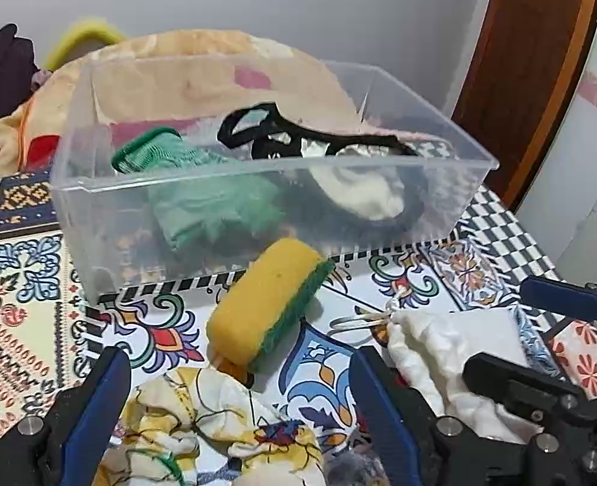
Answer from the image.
point (351, 2) z-depth (m): 1.528
point (494, 165) z-depth (m): 0.221
point (456, 318) z-depth (m): 0.172
point (548, 207) z-depth (m): 1.208
